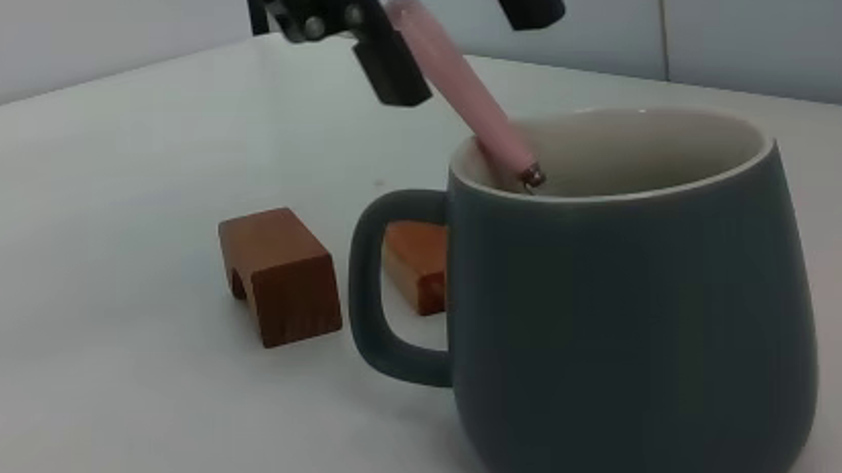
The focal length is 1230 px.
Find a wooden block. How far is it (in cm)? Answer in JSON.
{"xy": [278, 264], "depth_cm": 42.8}
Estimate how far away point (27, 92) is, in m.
0.916
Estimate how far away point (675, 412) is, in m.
0.287
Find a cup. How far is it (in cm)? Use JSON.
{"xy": [630, 374], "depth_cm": 28.6}
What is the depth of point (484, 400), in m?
0.311
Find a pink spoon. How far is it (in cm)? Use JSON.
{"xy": [441, 60], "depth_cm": 32.2}
